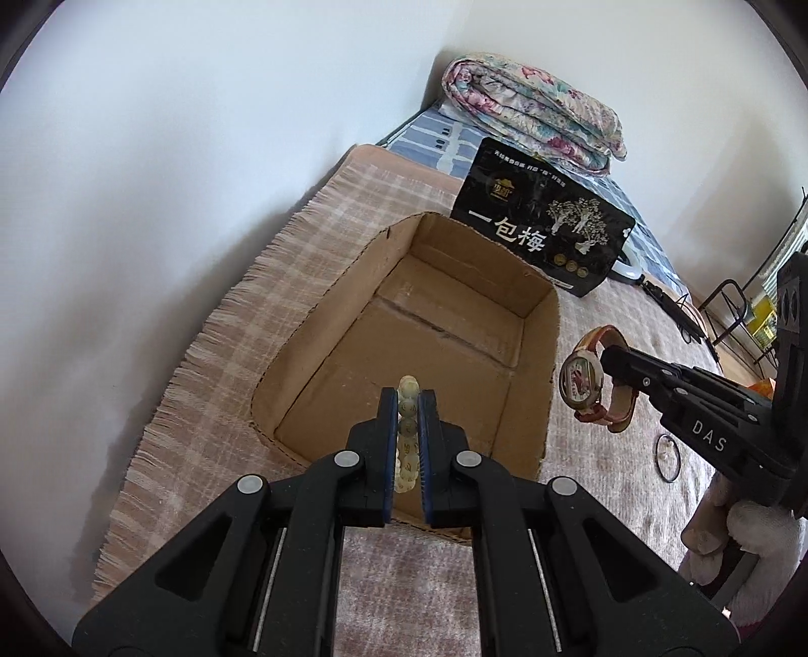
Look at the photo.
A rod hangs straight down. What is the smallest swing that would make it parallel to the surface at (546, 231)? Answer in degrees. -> 13
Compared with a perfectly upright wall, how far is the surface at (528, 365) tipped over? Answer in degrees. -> 9
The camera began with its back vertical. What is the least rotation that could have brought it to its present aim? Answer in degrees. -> 52
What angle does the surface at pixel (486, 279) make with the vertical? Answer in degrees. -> 10
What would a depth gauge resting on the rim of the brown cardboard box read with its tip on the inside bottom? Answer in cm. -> 5.5
